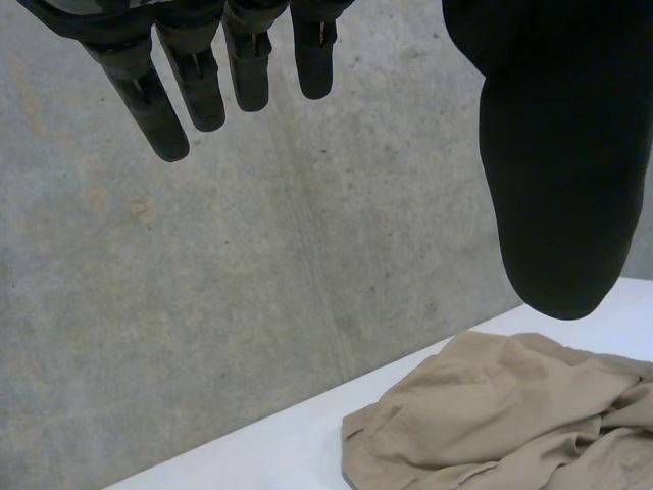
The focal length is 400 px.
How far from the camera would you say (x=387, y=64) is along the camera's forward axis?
0.759 meters

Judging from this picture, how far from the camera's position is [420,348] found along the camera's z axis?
81.0 cm

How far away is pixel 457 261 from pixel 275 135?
0.445 meters

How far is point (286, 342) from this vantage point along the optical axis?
0.721 m

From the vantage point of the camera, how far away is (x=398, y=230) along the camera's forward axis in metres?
0.783

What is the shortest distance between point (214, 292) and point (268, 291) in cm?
9.2

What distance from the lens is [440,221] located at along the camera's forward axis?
812 mm

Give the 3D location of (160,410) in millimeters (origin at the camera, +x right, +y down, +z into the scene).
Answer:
(-275, 268, 657)

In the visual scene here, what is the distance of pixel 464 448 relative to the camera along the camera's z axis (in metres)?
0.431

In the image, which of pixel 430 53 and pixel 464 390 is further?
pixel 430 53

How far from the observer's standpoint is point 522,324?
0.798 m

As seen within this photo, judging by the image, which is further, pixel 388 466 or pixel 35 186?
pixel 35 186

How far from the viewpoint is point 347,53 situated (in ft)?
2.404

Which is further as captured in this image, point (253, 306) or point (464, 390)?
point (253, 306)

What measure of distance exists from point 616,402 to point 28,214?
31.51 inches

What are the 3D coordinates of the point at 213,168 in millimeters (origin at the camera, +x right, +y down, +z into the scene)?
(-190, -133, 667)

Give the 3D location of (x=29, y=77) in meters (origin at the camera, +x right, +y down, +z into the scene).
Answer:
(-0.432, -0.248, 0.575)

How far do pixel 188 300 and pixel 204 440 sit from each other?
243mm

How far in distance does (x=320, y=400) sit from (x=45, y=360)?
444 millimetres

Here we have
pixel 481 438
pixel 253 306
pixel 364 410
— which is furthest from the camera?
pixel 253 306

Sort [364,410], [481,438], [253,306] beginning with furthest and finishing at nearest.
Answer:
[253,306], [364,410], [481,438]

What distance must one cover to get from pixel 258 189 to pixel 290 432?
40.7cm

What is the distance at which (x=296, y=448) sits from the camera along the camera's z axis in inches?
23.48
